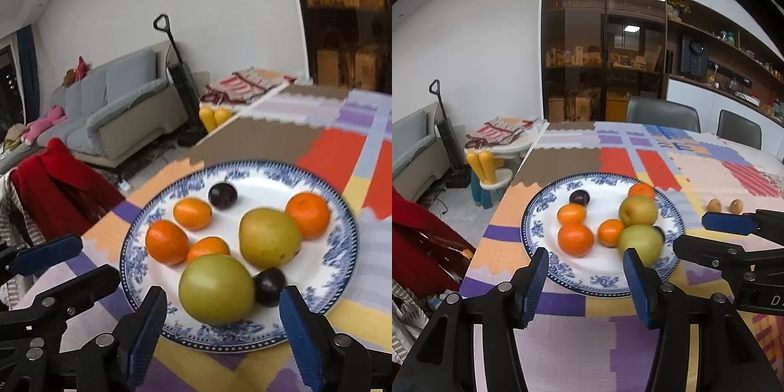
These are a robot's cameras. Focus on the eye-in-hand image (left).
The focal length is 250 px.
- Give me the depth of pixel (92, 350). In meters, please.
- 0.064 m
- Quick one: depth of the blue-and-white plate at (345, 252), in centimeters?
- 16.8 cm
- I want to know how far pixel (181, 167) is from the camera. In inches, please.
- 13.9 in
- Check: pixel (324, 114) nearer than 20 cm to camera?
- no
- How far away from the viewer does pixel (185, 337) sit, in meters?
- 0.153 m
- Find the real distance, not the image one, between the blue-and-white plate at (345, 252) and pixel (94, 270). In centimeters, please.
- 17.6 cm
